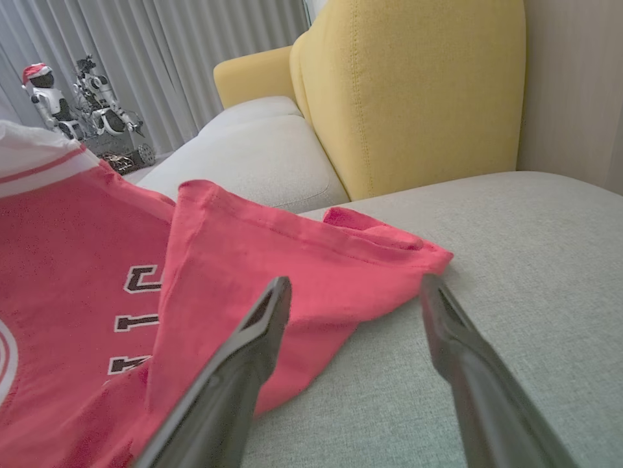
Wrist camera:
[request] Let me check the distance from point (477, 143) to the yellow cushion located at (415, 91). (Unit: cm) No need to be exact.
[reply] Around 14 cm
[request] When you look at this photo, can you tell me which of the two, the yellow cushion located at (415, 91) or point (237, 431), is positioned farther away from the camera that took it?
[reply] The yellow cushion located at (415, 91)
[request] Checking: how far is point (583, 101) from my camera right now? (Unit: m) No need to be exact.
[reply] Around 0.42 m
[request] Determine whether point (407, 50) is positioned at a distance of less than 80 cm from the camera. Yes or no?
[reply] Yes
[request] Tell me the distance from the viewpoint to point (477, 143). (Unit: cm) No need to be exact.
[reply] Around 53 cm
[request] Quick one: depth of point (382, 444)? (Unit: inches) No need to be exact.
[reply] Around 6 in
